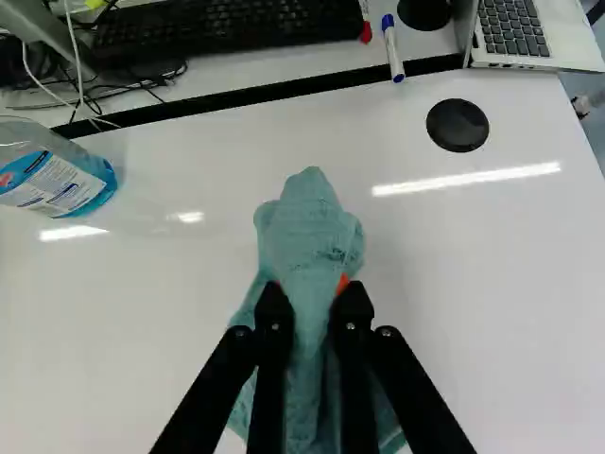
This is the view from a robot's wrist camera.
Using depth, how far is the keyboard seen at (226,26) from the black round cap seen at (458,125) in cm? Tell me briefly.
It's about 38.7 cm.
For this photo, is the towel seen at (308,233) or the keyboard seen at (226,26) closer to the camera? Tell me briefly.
The nearer one is the towel.
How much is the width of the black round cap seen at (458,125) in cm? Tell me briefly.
Around 9.2 cm, I'd say.
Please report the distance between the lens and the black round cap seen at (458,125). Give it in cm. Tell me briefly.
About 33.3 cm from the camera.
